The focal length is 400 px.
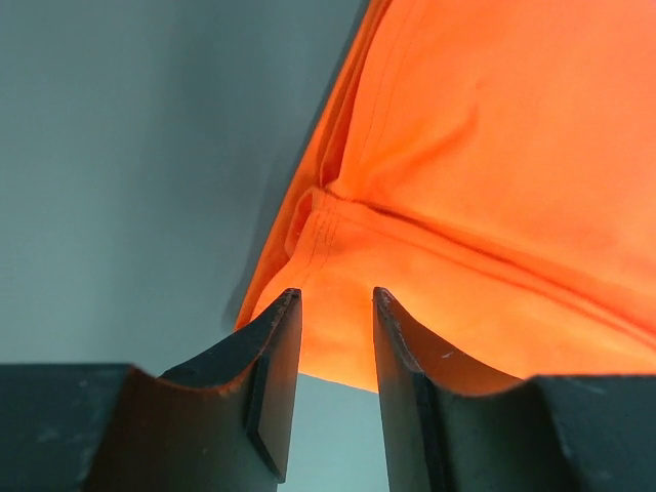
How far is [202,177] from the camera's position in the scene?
173 mm

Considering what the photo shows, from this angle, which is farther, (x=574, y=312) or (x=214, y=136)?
(x=574, y=312)

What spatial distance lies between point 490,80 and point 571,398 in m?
0.174

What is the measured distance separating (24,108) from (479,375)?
0.183 m

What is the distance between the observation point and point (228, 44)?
0.512 feet

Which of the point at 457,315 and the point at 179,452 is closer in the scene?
the point at 179,452

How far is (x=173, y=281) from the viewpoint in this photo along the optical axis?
18.8cm

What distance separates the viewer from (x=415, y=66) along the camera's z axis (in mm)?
166

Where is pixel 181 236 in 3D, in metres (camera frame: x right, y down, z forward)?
(-0.069, -0.005, 0.181)

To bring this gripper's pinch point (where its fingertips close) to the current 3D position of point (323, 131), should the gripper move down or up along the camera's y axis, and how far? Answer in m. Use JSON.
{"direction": "up", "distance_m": 0.068}

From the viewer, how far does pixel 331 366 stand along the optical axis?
0.684 feet

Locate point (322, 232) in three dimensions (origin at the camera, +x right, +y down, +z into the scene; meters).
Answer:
(-0.005, -0.007, 0.182)

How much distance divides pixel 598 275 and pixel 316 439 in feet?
0.624

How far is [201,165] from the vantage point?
171 mm

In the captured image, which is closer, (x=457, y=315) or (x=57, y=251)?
(x=57, y=251)

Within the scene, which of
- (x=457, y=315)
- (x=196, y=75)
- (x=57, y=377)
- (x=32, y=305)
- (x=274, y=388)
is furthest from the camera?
(x=457, y=315)

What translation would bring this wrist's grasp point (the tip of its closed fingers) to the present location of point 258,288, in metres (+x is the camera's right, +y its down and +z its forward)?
(-0.037, 0.001, 0.045)

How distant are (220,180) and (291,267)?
4.9 cm

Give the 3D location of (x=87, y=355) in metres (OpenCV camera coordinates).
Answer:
(-0.121, 0.053, 0.195)

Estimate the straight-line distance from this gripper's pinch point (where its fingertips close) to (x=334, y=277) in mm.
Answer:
44

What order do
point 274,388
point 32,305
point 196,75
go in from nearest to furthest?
point 274,388
point 196,75
point 32,305

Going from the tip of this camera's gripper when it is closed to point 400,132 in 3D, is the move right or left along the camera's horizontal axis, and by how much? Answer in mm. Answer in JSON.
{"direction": "right", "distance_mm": 28}

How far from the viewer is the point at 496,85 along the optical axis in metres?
0.176

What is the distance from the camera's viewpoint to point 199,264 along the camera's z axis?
18.8cm

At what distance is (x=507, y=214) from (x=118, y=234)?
186 millimetres

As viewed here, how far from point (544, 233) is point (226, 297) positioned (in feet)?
0.552

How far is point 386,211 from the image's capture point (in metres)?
0.190
